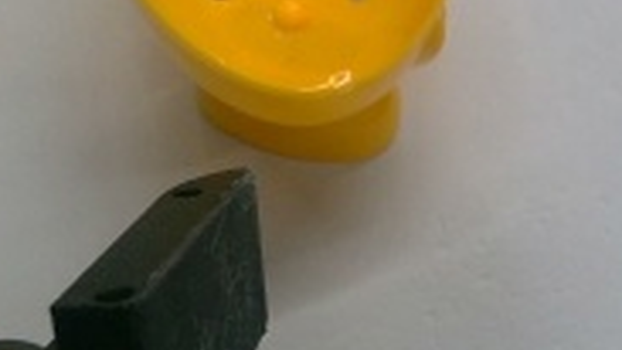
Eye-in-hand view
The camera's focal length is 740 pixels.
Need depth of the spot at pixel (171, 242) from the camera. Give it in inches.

Approx. 3.5 inches

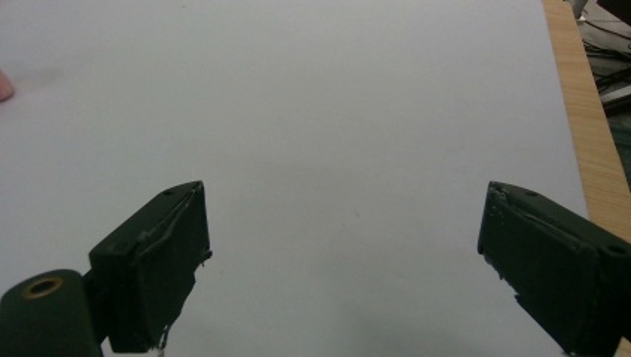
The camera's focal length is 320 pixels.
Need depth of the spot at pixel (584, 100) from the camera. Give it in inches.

Approx. 10.2 inches

